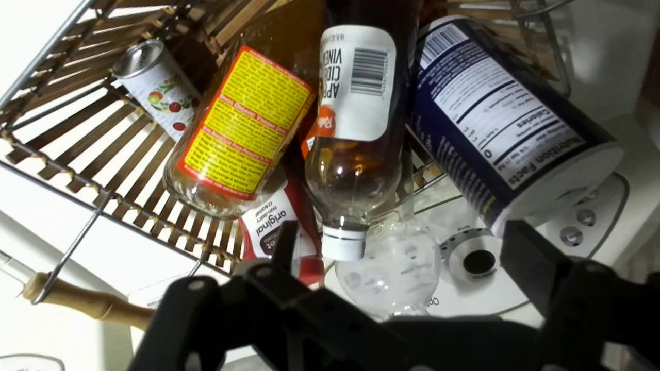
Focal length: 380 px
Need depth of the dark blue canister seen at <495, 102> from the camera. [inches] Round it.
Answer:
9
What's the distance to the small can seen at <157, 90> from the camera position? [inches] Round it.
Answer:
11
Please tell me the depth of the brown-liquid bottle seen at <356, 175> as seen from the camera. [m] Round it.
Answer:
0.23
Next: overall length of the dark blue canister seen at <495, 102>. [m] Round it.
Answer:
0.12
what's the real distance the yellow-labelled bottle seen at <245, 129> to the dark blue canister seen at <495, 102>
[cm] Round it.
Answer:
15
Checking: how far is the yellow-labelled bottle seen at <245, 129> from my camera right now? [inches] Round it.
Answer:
10
